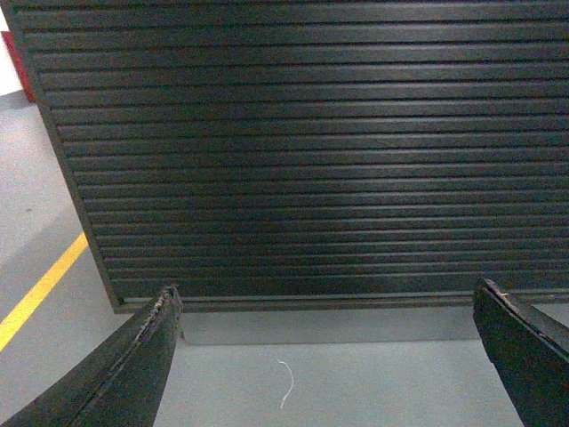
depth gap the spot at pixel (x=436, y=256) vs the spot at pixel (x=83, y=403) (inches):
21
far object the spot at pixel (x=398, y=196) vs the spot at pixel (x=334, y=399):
spot at pixel (x=334, y=399)
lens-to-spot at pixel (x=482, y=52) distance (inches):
18
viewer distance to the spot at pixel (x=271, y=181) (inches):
21
